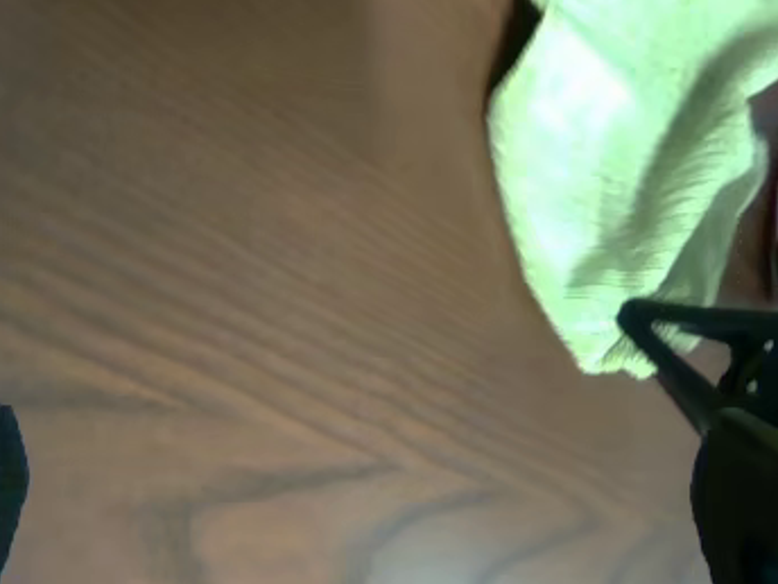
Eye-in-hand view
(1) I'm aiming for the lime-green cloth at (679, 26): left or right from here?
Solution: right
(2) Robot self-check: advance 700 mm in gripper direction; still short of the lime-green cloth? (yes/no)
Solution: no
